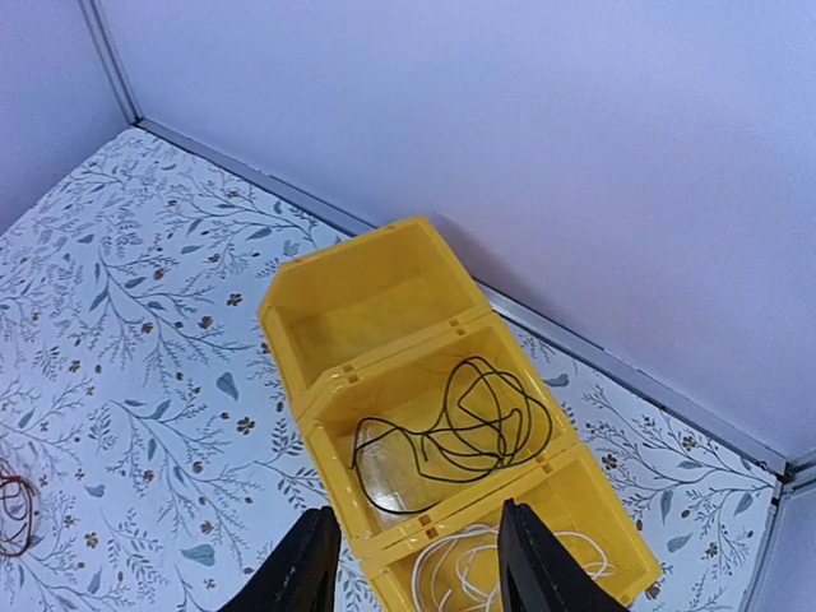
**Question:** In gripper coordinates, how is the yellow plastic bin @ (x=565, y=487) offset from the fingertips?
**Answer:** right 4.7 inches, down 6.7 inches and forward 5.9 inches

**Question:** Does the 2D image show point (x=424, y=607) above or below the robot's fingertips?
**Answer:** below

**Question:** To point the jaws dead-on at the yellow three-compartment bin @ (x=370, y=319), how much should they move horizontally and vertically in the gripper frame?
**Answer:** left 1.5 inches and down 4.2 inches

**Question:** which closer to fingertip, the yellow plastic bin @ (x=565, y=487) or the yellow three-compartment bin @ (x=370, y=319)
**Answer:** yellow plastic bin

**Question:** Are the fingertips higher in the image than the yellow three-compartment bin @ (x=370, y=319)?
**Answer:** no

